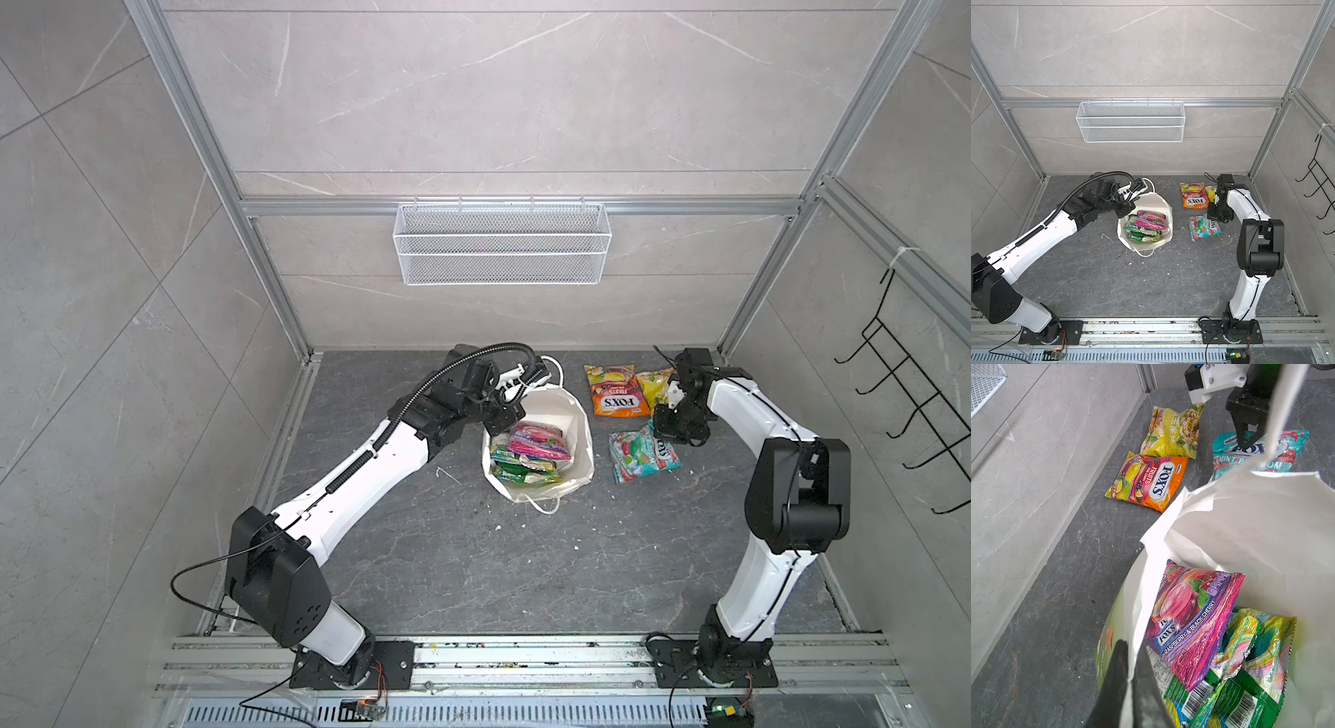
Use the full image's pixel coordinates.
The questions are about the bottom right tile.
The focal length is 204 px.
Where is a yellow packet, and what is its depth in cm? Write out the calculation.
Pixel: (1173, 433)
Edge pixels: (1149, 425), (1199, 433)
Size in the image = sqrt((1199 - 1149)**2 + (433 - 425)**2) = 51 px
True size ~ 11.8 cm
Distance = focal length * true size / size in the image = 204 * 11.8 / 51 = 47.2 cm
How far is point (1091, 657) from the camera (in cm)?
36.5
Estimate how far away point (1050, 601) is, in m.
0.448
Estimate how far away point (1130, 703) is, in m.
0.062
